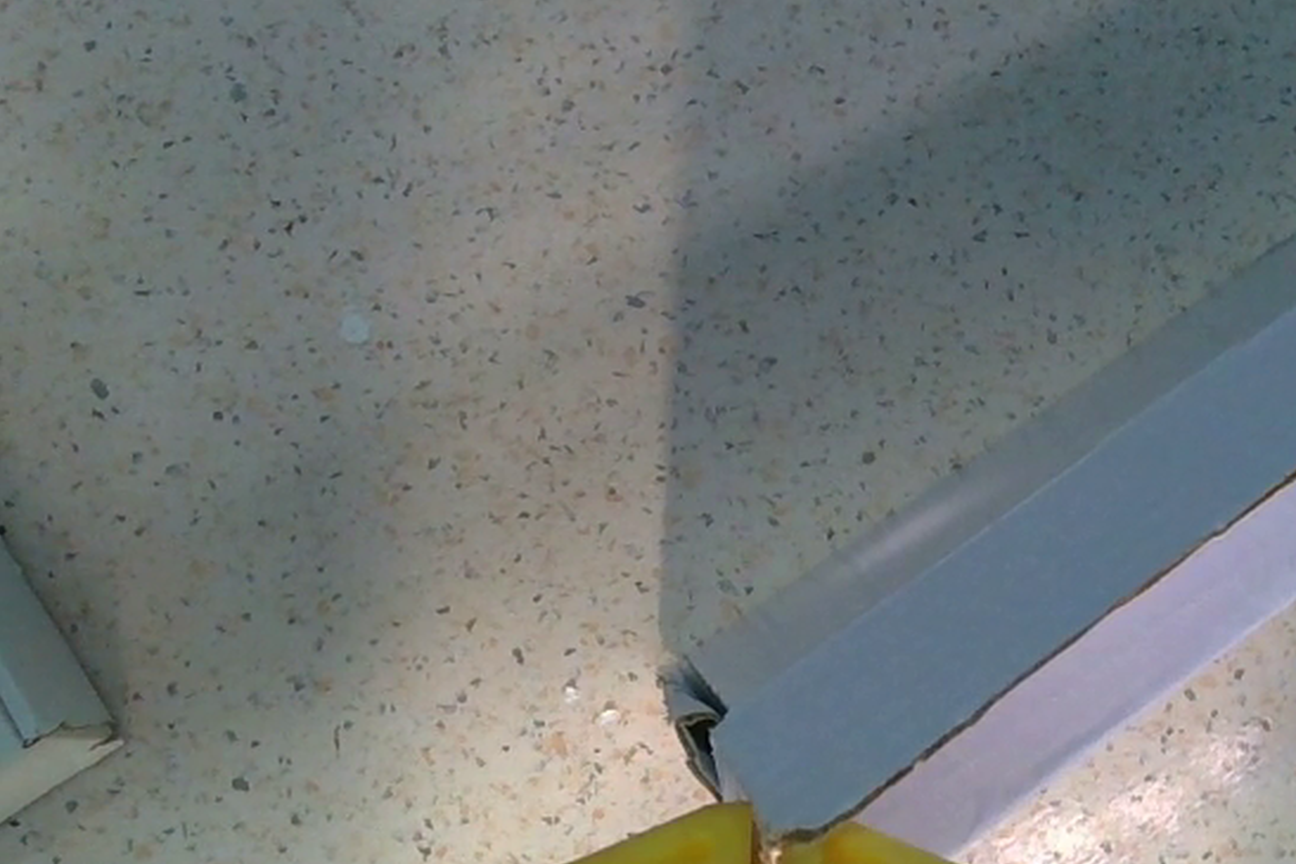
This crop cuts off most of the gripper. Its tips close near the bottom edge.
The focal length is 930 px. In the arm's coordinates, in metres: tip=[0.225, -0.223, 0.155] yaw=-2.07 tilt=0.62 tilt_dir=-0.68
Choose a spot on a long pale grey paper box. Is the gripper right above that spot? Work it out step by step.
Long pale grey paper box: pixel (1110, 510)
Going straight down, the gripper lands at: (694, 728)
Gap right in the picture ≈ 0.038 m
Gap up in the picture ≈ 0.037 m
Picture right, in the arm's axes = (cos(yaw), sin(yaw)) = (cos(-2.07), sin(-2.07)) = (-0.479, -0.878)
Picture up, in the arm's axes = (-sin(yaw), cos(yaw)) = (0.878, -0.479)
Move = gap right × picture right + gap up × picture up = 0.038 × (-0.479, -0.878) + 0.037 × (0.878, -0.479) = (0.014, -0.051) m
New position = tip + move = (0.225, -0.223) + (0.014, -0.051) = (0.239, -0.274) m
Length of the move = √(0.014² + (-0.051)²) = 0.053 m
Lined up (within 0.02 m)? 0.053 ≥ 0.02, so no
